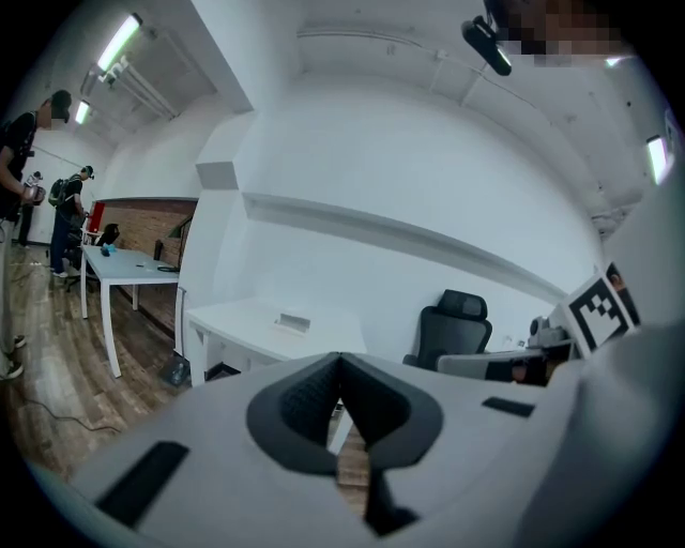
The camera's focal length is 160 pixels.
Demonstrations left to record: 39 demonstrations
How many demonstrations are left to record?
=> 39 demonstrations
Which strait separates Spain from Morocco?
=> The Strait of Gibraltar separates Spain from Morocco.
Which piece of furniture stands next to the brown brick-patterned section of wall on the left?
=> A white table stands next to the brown brick-patterned section of wall.
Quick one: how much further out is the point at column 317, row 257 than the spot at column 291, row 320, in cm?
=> Approximately 32.7 cm.
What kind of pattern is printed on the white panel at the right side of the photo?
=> A black-and-white square marker pattern
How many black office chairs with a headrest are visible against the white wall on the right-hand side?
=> One
